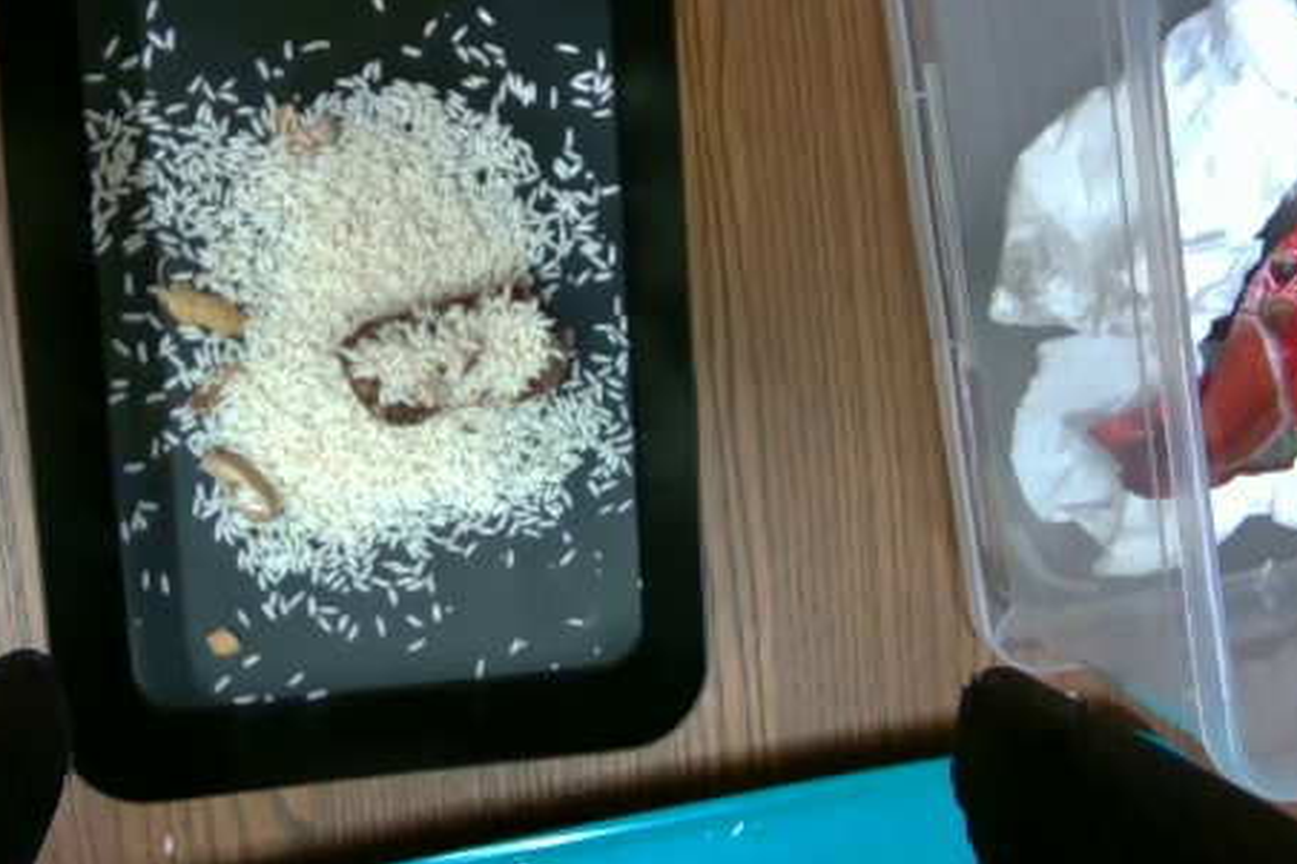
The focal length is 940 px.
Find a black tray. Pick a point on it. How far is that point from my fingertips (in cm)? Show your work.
Where the fingertips would meet: pixel (508, 707), depth ≈ 9.5 cm
Black tray: pixel (601, 687), depth ≈ 31.3 cm
Ahead = object depth − fingertip depth = 31.3 − 9.5 = 21.8 cm
Right of the fingertips ≈ 2.9 cm
Down from the fingertips ≈ 7.0 cm
Total distance = √(ahead² + right² + down²) = √(21.8² + 2.9² + 7.0²) = 23.1 cm
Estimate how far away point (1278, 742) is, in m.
0.263
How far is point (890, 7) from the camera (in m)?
0.317
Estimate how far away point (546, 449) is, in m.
0.306
